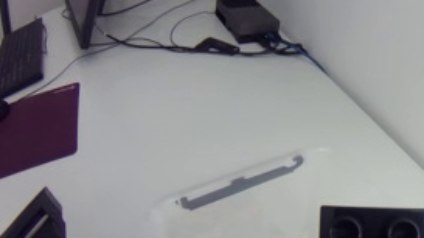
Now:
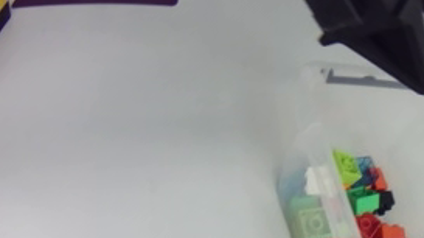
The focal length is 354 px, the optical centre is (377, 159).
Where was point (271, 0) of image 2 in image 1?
[165, 110]
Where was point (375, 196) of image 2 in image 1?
out of view
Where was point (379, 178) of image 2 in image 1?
out of view
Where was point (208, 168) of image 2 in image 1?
out of view
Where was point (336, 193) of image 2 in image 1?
out of view
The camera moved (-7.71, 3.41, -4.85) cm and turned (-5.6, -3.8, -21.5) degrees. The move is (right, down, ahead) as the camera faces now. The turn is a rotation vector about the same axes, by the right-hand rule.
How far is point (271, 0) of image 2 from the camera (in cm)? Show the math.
Match in image 1: (165, 110)
Lens distortion: too large to triangulate
Depth ≈ 62.2 cm
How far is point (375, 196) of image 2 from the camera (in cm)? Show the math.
Match in image 1: out of view, so can't triangulate
Depth ≈ 42.0 cm
